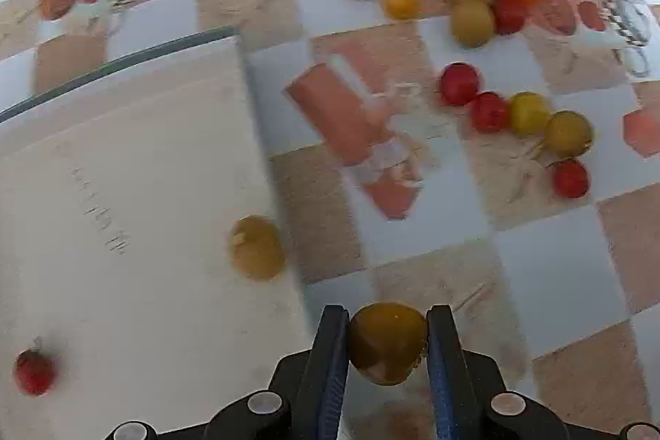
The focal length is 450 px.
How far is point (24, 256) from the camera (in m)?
0.18
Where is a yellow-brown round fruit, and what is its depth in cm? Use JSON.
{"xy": [386, 347], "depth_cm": 11.1}
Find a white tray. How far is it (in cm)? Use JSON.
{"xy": [111, 158], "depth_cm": 20.4}
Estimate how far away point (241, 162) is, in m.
0.21
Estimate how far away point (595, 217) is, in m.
0.23
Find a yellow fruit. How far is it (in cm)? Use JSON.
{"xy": [258, 247], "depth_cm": 18.0}
